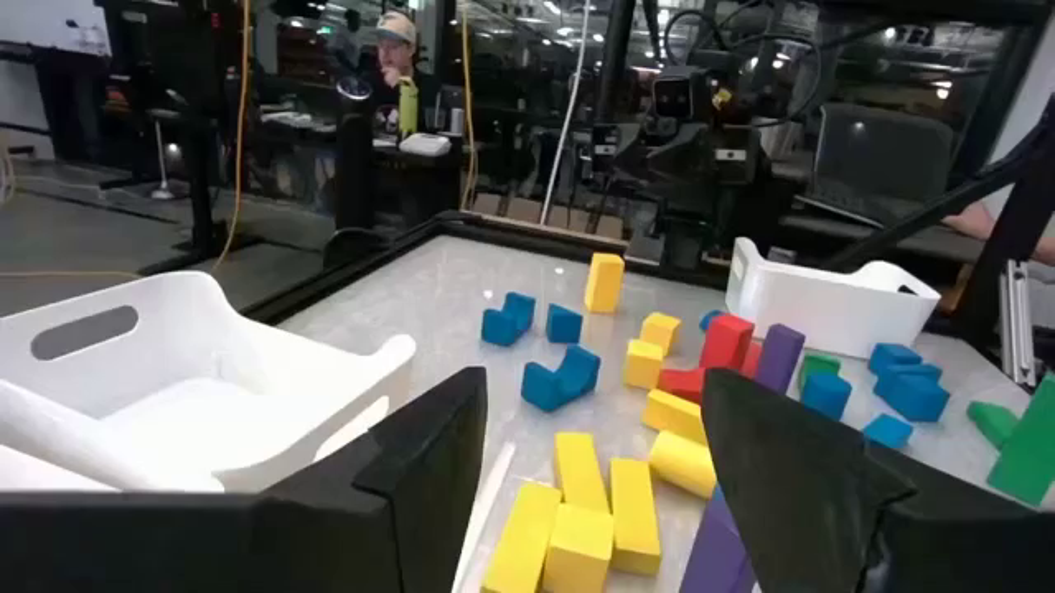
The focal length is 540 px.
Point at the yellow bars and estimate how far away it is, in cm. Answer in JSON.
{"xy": [581, 493], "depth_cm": 30.8}
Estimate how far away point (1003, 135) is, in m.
2.38
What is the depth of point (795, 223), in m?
1.01
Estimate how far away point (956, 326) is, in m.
0.69
